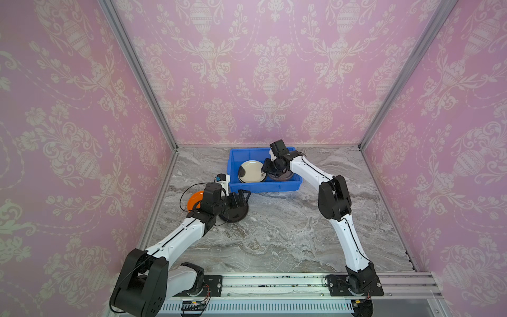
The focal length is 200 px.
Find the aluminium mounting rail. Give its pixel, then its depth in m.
(275, 295), 0.739 m
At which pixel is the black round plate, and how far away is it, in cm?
(230, 216), 91.9 cm
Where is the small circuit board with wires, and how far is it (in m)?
(201, 304), 0.737 m
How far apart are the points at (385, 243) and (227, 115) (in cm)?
98.9
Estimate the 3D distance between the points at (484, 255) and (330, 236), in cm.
46.5
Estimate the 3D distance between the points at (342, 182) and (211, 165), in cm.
75.0
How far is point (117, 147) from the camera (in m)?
0.780
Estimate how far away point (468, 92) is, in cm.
64.9
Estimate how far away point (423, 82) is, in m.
0.817
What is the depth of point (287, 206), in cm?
97.8
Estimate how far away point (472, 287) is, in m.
0.632
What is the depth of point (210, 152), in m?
1.209
